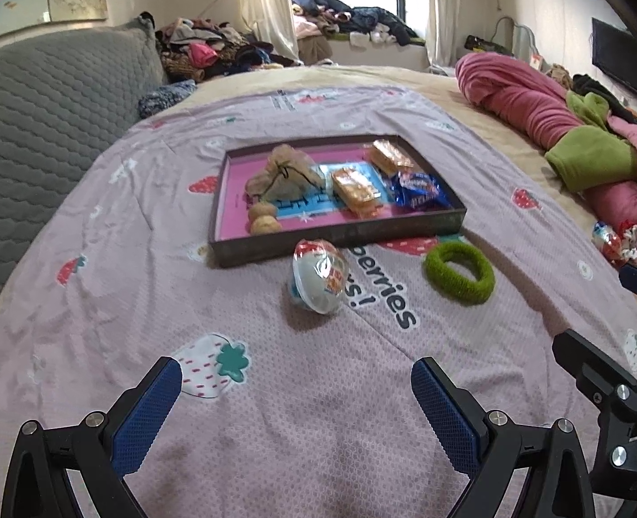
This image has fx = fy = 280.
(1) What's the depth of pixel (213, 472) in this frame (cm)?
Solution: Around 13.8 centimeters.
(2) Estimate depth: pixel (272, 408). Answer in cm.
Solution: Around 17.7 centimeters.
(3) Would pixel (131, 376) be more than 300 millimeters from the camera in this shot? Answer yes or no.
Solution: No
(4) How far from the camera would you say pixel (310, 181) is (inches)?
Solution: That's 13.6 inches.
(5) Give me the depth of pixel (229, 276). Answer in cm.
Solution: Pixel (229, 276) sits about 27.6 centimeters away.
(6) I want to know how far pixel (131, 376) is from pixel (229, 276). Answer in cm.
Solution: Roughly 14.2 centimeters in a straight line.
